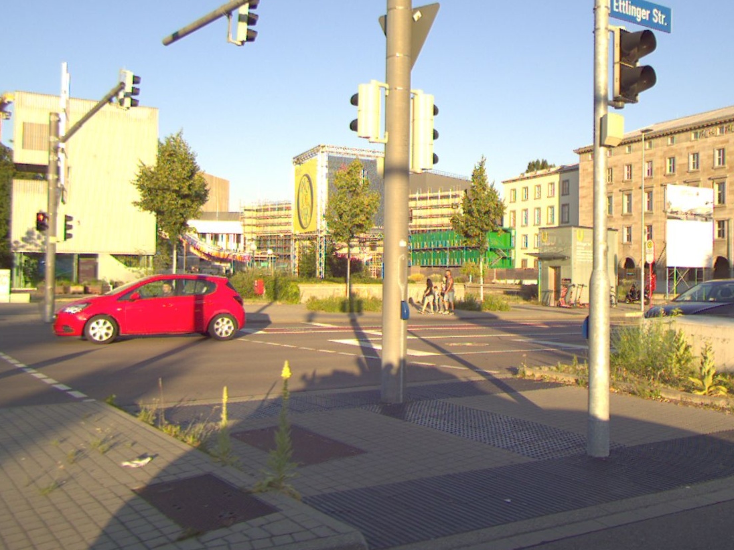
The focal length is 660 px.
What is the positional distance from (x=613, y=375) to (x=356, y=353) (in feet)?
17.2

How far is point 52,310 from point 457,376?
791 inches

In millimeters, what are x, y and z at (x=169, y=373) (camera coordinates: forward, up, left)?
(9806, -1367, 2840)

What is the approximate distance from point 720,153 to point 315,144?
188 ft

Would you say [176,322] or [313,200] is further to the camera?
[313,200]

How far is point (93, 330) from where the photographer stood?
14069 millimetres

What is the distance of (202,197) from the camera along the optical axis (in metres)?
25.4

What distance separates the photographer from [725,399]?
703 centimetres

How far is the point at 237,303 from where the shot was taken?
1534 cm

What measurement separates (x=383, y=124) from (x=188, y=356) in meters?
6.50

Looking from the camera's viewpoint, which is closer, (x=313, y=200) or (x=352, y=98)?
(x=352, y=98)

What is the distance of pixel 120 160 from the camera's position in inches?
1996

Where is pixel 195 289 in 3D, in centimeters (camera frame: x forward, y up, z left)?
(1513, -31, 381)

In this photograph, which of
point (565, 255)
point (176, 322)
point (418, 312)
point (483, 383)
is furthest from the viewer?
point (565, 255)

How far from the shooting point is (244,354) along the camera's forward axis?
39.7ft

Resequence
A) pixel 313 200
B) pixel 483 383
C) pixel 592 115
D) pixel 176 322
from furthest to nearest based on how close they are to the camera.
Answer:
pixel 313 200 → pixel 176 322 → pixel 483 383 → pixel 592 115

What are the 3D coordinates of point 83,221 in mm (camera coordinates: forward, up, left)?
(49763, 3853, 20691)

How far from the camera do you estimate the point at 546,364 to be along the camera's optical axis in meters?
10.3

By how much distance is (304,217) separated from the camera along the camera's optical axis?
40911 millimetres

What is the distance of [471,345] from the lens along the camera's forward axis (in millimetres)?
13719

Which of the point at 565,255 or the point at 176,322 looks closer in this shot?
the point at 176,322

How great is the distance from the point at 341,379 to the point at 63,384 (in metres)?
3.65

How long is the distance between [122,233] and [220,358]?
140ft
